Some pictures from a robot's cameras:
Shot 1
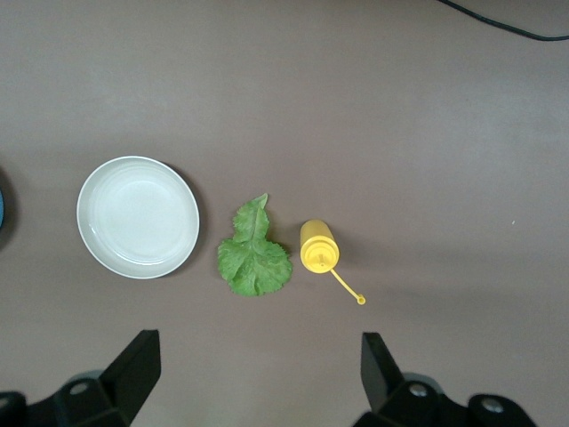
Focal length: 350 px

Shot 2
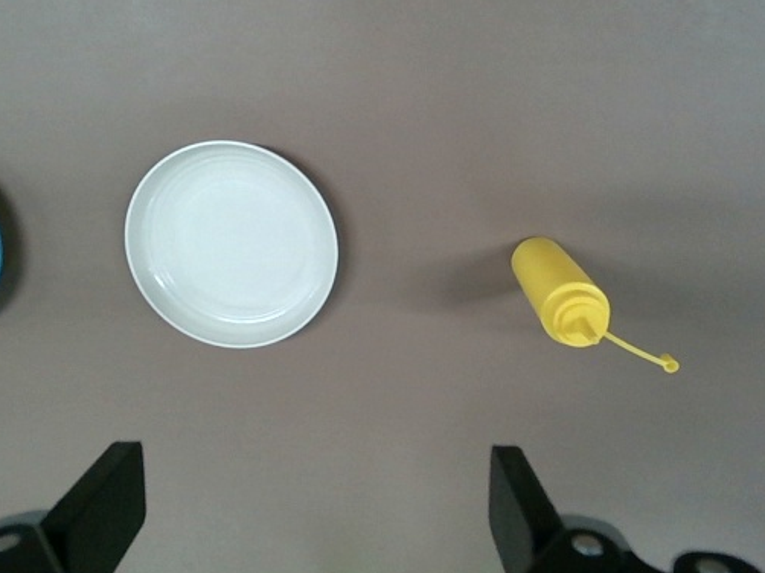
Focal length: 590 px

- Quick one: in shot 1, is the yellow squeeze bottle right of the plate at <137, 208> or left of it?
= right
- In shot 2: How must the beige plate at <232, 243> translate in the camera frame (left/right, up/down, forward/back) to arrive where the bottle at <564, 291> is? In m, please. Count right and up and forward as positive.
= 0.264, -0.035, -0.148
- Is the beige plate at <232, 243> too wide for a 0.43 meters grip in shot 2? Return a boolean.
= false
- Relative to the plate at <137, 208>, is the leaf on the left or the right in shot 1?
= right
